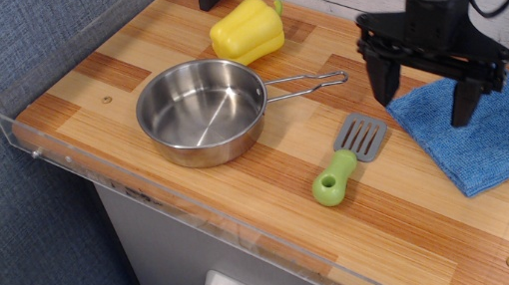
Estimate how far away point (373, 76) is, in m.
0.418
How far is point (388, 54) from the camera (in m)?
0.406
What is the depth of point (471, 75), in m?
0.380
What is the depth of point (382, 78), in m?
0.415
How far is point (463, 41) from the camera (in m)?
0.380
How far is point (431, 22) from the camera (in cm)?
36.3
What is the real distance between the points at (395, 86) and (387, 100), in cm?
1.5
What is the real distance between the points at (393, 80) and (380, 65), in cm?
3.2
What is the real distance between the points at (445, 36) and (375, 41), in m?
0.055
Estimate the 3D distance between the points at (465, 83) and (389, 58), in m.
0.056
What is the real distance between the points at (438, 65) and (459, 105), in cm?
3.0
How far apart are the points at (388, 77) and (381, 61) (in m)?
0.022
